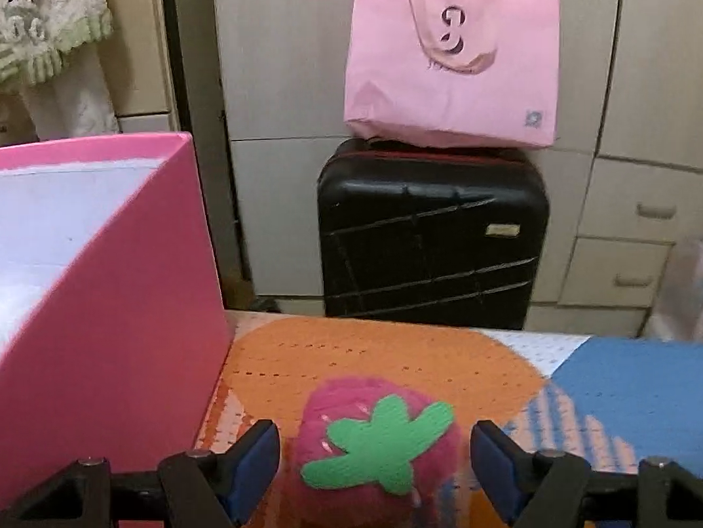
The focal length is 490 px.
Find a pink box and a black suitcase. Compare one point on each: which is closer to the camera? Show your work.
Pink box: pixel (114, 365), depth ~ 13.0 cm
Black suitcase: pixel (435, 237), depth ~ 71.4 cm
Comparison: 13.0 < 71.4
Closer to the camera: pink box
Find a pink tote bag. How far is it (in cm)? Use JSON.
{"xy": [453, 60], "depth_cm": 64.1}
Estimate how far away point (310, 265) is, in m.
1.04
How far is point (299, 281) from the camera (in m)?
1.07
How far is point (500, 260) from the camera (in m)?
0.73
